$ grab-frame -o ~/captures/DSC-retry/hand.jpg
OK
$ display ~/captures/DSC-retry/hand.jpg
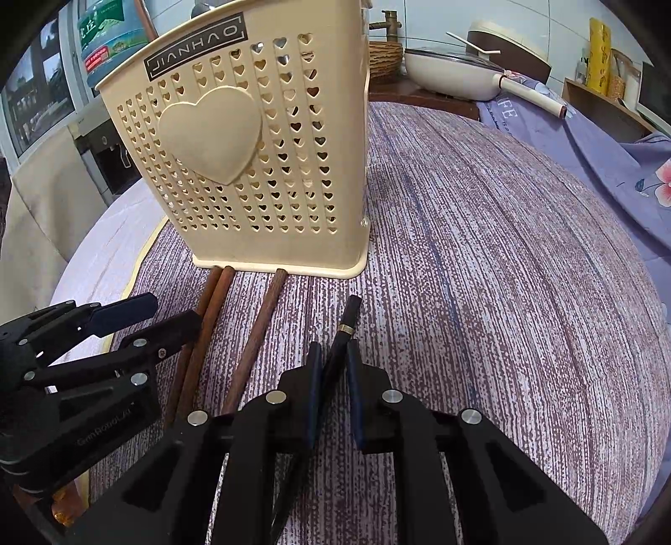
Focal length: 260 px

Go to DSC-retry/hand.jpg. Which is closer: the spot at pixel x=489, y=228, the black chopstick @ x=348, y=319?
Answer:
black chopstick @ x=348, y=319
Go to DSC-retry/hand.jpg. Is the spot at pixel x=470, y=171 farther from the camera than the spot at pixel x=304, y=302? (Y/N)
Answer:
Y.
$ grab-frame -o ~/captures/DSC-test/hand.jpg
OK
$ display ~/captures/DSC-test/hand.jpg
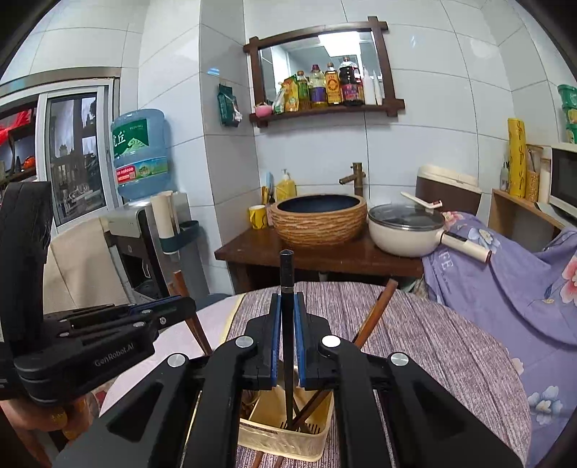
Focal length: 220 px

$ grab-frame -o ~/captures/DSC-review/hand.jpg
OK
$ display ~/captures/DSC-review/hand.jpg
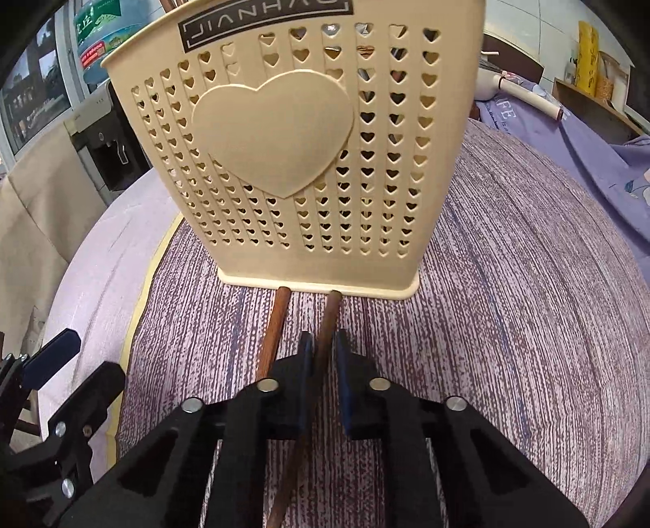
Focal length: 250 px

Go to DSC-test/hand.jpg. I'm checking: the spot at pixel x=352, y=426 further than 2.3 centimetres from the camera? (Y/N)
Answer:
Y.
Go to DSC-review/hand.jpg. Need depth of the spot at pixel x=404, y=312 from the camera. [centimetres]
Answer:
13.6
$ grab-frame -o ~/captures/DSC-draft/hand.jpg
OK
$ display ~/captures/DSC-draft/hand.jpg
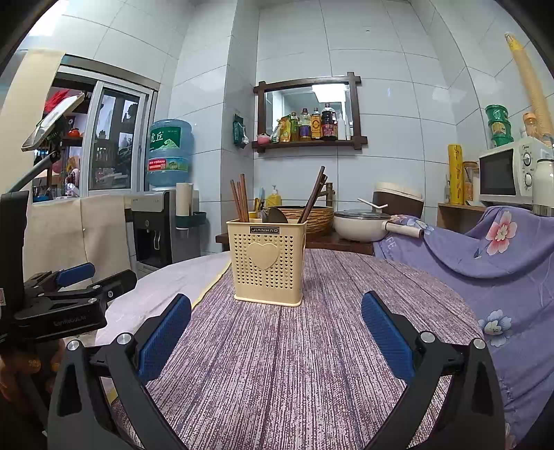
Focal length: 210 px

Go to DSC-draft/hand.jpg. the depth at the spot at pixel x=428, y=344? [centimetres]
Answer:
5.8
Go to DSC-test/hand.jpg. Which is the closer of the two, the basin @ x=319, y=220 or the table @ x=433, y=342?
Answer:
table
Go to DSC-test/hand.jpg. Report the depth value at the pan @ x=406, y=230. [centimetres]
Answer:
59.3
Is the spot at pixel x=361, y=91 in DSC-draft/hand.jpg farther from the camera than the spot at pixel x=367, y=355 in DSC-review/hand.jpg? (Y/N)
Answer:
Y.
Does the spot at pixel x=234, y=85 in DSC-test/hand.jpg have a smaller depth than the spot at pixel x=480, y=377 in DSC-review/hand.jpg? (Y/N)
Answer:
N.
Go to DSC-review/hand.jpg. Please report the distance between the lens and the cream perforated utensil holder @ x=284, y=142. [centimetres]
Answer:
7.4
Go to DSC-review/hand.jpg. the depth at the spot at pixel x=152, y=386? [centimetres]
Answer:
11.6
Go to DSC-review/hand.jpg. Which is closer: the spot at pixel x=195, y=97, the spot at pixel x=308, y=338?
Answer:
spot at pixel x=195, y=97
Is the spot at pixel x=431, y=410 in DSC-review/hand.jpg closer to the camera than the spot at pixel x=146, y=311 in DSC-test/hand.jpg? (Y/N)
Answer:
Y.
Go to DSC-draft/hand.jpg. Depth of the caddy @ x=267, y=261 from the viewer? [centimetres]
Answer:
37.2
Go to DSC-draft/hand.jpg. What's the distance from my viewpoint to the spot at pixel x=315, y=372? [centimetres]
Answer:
20.7
